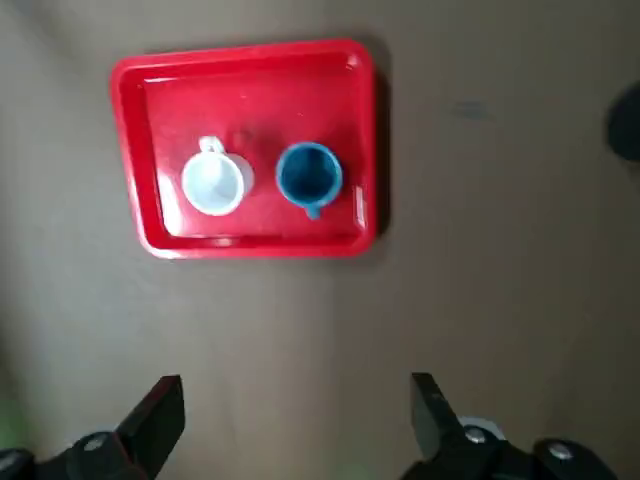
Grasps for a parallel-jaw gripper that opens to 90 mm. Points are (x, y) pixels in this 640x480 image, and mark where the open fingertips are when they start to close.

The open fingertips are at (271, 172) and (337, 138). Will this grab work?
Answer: Yes

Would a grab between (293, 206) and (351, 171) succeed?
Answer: Yes

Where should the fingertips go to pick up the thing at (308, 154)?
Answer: [[289, 143], [334, 203]]

